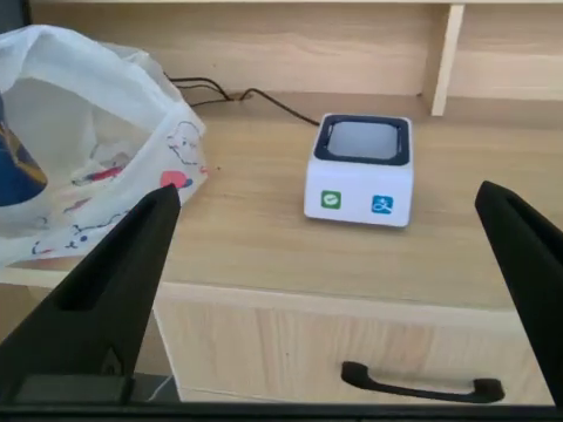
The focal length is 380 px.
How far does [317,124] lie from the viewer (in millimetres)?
592

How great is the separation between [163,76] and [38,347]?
0.473 m

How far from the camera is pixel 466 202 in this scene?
1.283 feet

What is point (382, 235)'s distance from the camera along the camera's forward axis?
13.85 inches

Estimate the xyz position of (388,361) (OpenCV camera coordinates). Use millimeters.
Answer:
(90, 127, 320)

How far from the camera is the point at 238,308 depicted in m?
0.317

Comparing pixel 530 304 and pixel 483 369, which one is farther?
pixel 483 369

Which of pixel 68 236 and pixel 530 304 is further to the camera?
pixel 68 236

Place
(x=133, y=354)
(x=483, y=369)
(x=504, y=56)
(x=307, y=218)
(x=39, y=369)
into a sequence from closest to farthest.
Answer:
(x=39, y=369)
(x=133, y=354)
(x=483, y=369)
(x=307, y=218)
(x=504, y=56)

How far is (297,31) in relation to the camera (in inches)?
26.67

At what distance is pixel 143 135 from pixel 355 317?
0.386m

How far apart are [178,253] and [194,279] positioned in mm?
39

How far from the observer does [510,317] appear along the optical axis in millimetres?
268

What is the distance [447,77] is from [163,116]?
0.415 meters

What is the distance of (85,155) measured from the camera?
1.682 ft

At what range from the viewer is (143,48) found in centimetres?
74.3

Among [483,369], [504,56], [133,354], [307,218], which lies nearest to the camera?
[133,354]

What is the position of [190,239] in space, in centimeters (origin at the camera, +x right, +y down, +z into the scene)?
(-8.3, 2.7, 36.3)

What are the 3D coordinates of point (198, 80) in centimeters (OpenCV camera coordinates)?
(-14.2, -22.6, 67.9)

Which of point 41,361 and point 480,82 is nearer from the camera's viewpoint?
point 41,361

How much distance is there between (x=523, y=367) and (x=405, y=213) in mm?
152

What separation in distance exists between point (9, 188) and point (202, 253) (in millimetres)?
189

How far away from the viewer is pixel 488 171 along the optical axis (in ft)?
1.456
